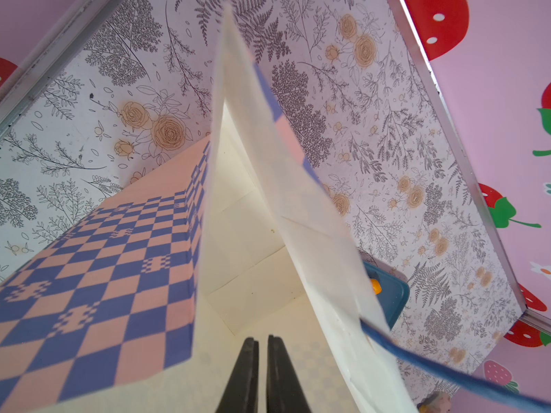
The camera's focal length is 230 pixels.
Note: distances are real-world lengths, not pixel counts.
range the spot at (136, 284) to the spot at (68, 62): 10.9 inches.
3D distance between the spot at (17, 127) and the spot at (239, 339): 14.7 inches.
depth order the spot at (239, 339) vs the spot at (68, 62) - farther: The spot at (239, 339).
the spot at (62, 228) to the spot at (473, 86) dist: 24.1 inches.
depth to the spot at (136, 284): 3.9 inches.
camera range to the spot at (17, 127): 9.3 inches.
